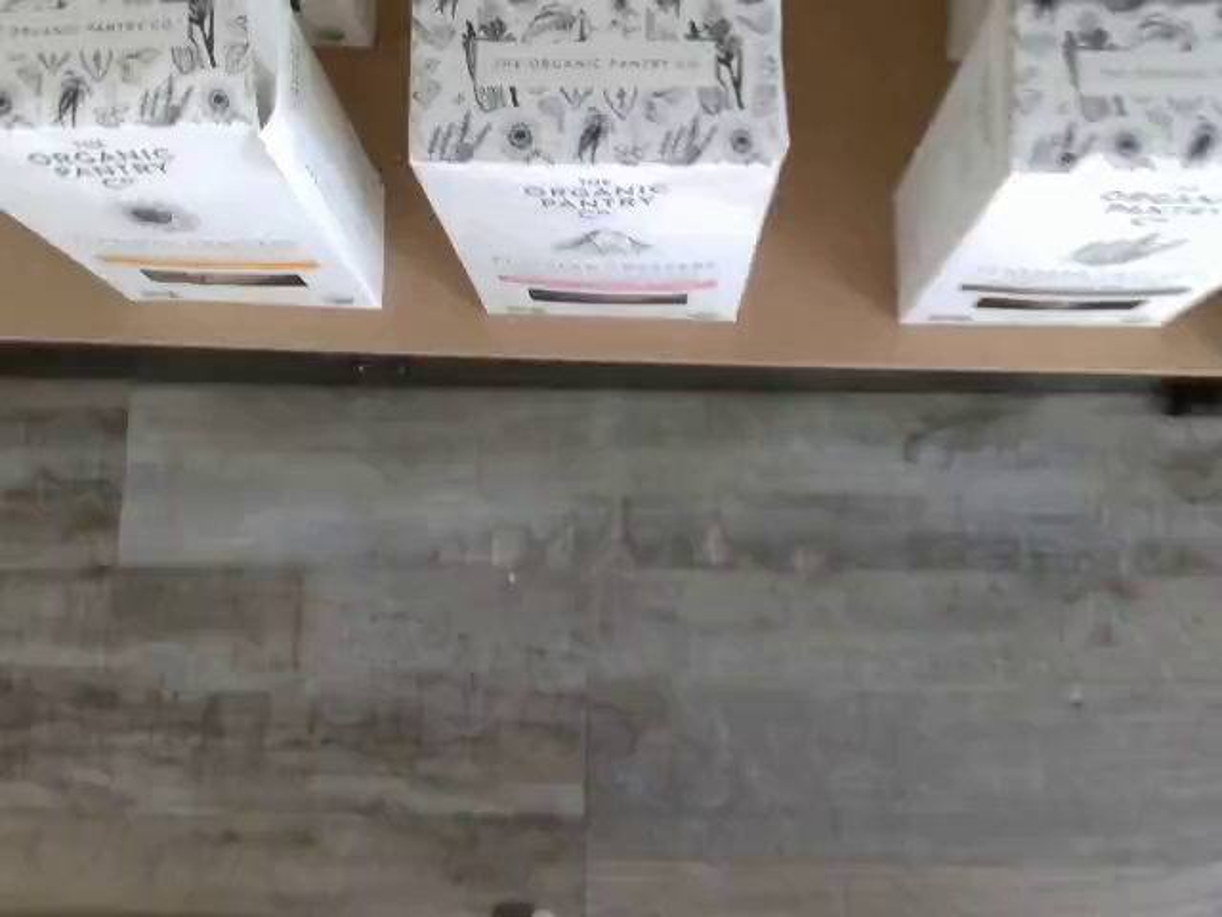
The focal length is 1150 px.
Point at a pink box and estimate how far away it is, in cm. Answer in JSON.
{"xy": [596, 172], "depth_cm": 37.5}
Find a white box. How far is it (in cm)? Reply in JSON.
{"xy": [1070, 182], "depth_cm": 37.3}
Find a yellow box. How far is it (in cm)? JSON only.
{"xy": [174, 172], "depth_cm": 40.7}
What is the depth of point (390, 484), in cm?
60.9
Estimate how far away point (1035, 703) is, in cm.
58.7
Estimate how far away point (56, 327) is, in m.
0.554
